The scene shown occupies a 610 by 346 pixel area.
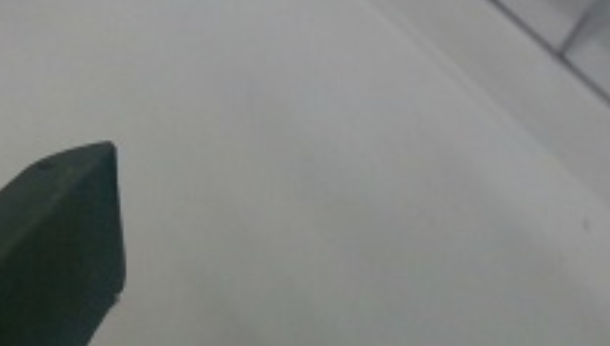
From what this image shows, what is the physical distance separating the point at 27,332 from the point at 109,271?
21 mm

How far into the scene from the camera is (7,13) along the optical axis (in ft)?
0.725

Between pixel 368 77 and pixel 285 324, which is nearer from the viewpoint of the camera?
pixel 285 324

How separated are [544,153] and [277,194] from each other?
0.306ft

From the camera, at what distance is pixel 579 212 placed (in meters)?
0.207

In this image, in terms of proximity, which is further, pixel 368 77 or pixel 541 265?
pixel 368 77

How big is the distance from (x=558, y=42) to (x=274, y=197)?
12.5 cm

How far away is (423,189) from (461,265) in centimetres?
2.7

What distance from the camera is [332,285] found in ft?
0.611

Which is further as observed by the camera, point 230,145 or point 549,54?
point 549,54

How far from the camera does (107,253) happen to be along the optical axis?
3.62 inches

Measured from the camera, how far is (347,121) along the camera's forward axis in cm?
21.3

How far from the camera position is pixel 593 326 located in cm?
18.9

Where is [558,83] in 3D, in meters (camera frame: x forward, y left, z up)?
(0.232, -0.094, 0.033)

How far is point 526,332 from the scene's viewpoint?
18.6 cm

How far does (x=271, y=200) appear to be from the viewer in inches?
7.72

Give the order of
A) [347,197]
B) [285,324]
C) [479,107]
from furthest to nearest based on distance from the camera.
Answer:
[479,107]
[347,197]
[285,324]

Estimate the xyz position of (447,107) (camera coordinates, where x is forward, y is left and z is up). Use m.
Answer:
(0.220, -0.050, 0.023)

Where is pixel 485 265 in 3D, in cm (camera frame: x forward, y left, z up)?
(19.5, -5.5, -2.8)

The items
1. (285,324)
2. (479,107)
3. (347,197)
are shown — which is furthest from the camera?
(479,107)

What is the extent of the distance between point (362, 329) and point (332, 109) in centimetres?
7.3

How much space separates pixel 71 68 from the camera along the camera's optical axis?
212 mm

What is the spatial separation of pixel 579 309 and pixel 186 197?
12.3 cm
